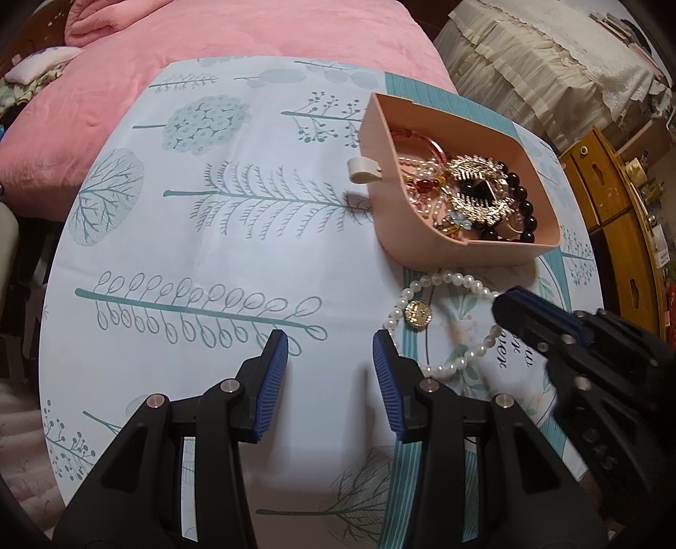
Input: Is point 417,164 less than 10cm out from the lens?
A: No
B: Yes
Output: A
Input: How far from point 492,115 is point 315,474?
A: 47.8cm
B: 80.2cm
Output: A
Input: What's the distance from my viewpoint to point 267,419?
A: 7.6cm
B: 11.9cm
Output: A
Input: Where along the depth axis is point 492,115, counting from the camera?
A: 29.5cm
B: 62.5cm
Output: A
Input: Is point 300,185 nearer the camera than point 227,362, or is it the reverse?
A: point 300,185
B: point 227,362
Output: B
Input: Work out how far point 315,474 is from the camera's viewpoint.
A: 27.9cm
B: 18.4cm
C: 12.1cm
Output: C
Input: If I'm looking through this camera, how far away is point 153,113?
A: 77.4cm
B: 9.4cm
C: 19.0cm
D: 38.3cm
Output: C
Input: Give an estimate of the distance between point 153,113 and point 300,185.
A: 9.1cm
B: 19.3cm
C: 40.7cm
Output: B
